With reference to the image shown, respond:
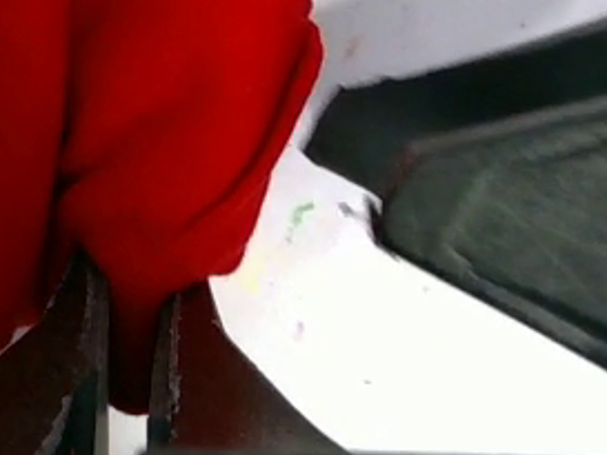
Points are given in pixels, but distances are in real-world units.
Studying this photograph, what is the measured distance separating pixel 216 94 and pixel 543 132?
0.045 meters

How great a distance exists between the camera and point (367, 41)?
202 mm

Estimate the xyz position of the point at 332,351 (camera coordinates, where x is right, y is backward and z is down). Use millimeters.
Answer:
(7, -228, 32)

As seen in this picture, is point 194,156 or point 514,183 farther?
point 194,156

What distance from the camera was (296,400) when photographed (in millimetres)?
223

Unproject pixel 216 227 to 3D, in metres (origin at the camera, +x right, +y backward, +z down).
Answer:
(-0.013, -0.128, 0.000)

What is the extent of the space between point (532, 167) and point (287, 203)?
9.9 cm

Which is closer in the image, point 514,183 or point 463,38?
point 514,183

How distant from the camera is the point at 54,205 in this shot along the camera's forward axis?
13.0cm

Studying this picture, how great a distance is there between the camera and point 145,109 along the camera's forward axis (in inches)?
4.83

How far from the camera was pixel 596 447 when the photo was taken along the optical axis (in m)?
0.395

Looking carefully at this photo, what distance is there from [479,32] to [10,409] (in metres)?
0.183

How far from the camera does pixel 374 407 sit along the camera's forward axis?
0.827 ft

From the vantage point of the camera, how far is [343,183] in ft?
0.689

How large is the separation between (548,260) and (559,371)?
247 millimetres

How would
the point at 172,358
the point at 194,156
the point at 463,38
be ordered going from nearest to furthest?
the point at 172,358
the point at 194,156
the point at 463,38

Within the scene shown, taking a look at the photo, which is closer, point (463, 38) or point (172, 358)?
point (172, 358)

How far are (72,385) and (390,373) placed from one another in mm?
173

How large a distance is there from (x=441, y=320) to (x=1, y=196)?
0.550 feet

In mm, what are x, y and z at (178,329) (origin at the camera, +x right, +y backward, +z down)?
(-15, -106, 12)

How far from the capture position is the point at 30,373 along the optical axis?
0.295ft

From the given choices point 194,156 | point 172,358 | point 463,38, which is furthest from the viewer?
point 463,38

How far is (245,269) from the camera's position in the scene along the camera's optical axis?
7.65 inches
